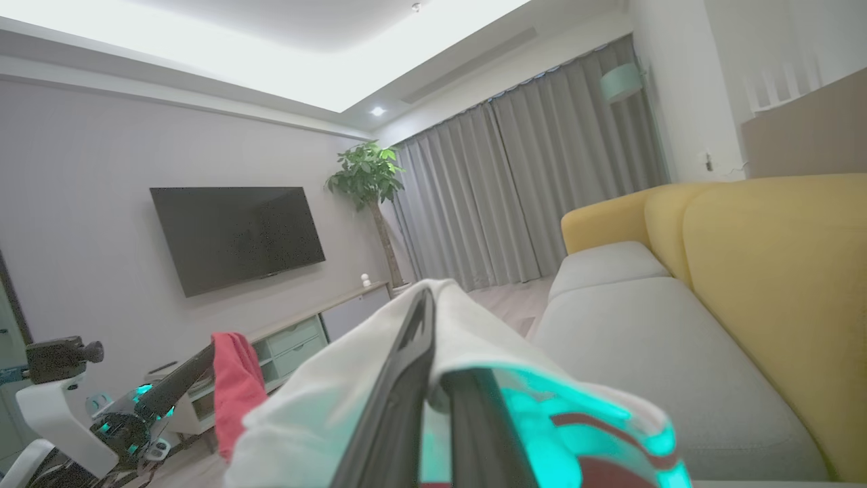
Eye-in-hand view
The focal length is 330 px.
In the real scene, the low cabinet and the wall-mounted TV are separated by 3ft, point to point.
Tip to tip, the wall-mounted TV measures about 4ft.
